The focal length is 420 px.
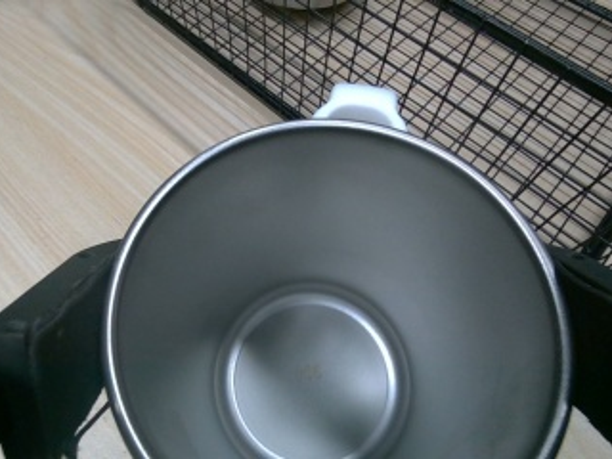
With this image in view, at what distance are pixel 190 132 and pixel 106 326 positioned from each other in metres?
0.169

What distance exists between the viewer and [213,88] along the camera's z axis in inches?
9.33

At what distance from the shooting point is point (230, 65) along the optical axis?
240 millimetres

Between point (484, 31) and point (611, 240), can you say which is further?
point (611, 240)

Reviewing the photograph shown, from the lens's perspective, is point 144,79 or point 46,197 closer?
point 46,197

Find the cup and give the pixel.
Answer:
[331,308]

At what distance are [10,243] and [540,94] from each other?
29.4 centimetres

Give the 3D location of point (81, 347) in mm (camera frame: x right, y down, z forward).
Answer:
(-36, 19, 65)

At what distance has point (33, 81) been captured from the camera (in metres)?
0.234

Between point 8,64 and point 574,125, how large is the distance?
329 mm

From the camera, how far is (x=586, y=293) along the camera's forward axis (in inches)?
2.79

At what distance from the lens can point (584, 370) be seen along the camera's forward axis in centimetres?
7.3

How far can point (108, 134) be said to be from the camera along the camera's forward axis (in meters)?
0.219

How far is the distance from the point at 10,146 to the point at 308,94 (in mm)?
164

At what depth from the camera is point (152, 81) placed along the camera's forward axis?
237 millimetres

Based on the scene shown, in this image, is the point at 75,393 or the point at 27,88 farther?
the point at 27,88

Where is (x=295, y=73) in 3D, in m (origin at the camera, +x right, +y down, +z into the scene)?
(-0.006, -0.092, 0.246)

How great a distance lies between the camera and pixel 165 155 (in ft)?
0.705

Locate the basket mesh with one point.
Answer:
[496,98]
